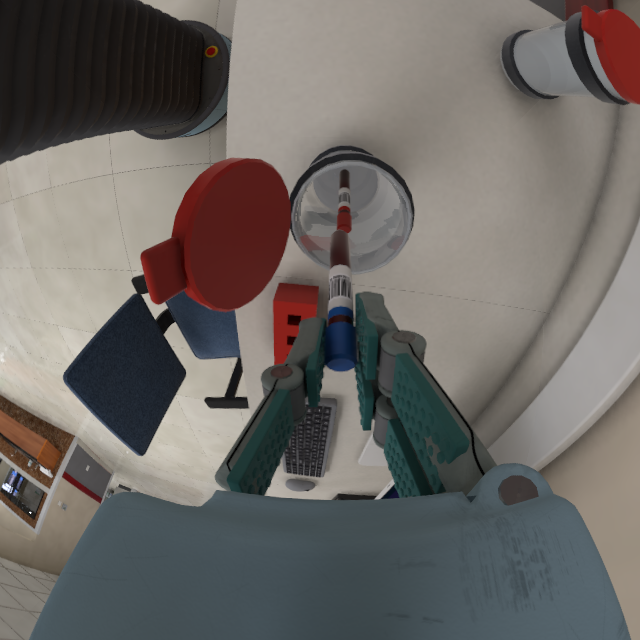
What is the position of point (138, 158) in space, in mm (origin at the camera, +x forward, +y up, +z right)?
(1045, 799, -898)

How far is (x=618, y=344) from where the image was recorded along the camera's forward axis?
0.761ft

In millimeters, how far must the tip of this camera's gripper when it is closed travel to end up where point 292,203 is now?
126

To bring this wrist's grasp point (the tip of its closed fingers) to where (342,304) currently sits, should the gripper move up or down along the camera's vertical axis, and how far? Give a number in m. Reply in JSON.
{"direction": "up", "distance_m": 0.021}

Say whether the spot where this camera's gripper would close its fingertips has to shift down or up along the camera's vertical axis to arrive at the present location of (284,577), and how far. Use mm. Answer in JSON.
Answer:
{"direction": "down", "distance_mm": 17}

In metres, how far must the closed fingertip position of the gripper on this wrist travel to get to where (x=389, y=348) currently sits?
0.047

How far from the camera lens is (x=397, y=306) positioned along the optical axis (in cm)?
44.1

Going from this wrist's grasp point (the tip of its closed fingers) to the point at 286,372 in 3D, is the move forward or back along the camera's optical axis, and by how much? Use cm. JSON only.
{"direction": "back", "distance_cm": 3.5}

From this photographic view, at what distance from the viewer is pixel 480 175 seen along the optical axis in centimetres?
30.3

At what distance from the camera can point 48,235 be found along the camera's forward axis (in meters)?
1.272

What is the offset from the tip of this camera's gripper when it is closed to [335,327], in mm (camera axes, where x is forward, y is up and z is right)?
(0, 10, -3)

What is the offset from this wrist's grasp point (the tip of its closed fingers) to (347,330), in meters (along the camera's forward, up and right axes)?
(-0.001, 0.009, 0.003)

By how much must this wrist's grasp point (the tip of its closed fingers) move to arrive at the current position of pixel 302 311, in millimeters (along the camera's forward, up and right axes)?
(265, 26, -34)

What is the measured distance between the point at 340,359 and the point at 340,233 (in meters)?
0.092

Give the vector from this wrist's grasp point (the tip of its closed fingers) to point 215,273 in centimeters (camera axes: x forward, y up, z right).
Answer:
(1.2, 3.8, -6.5)

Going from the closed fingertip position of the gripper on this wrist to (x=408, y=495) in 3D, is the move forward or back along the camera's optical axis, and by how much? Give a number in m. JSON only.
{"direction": "back", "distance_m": 0.061}

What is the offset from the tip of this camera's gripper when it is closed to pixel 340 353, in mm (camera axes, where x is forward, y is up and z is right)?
(-9, -1, -1)

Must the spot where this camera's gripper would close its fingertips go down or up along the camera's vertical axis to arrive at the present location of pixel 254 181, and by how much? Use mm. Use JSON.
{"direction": "up", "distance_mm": 89}
